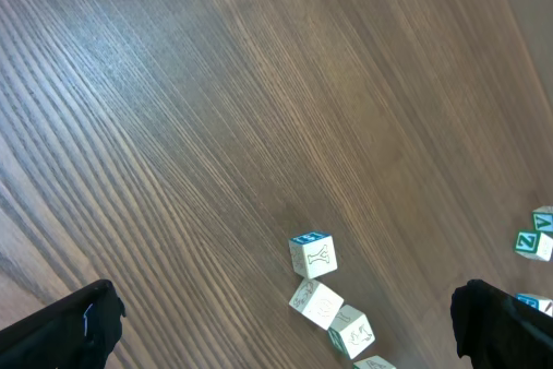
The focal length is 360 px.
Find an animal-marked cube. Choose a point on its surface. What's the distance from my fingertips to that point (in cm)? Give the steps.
Where the fingertips would meet: at (288, 298), depth: about 9.5 cm
Animal-marked cube: at (314, 260), depth: about 29.8 cm
Forward = object depth - fingertip depth = 29.8 - 9.5 = 20.3 cm
Right of the fingertips: about 2.0 cm
Down from the fingertips: about 3.9 cm
Distance = sqrt(forward^2 + right^2 + down^2) = sqrt(20.3^2 + 2.0^2 + 3.9^2) = 20.8 cm
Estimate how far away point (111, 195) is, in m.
0.260
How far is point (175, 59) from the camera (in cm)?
28.2
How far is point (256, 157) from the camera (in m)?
0.310
